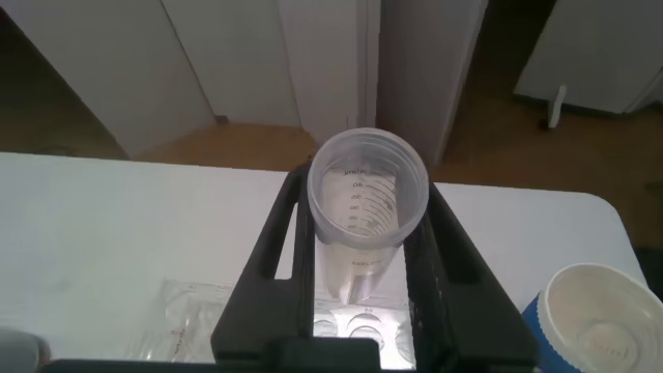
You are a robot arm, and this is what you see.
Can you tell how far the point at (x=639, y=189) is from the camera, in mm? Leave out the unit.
1157
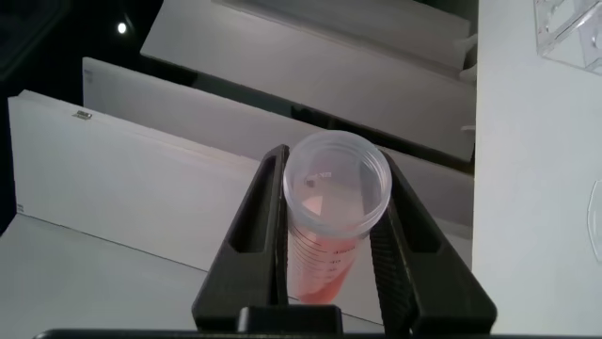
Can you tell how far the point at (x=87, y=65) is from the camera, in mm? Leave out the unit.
1127
